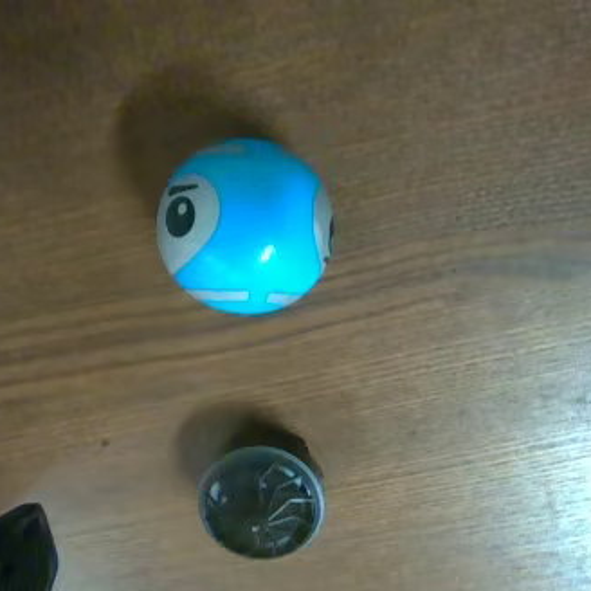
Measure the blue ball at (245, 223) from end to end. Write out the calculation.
True size ≈ 5.6 cm
Endpoints: (245, 139), (245, 314)
Size in the image = 314 − 139 = 175 px
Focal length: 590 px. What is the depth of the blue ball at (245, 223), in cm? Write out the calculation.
Depth = focal length × true size ÷ size in the image = 590 × 5.6 ÷ 175 = 18.9 cm
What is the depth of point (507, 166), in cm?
23.0
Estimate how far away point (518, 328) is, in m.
0.25
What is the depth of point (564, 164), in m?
0.23
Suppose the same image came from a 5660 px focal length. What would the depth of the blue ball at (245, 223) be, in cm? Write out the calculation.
Depth = focal length × true size ÷ size in the image = 5660 × 5.6 ÷ 175 = 181.1 cm
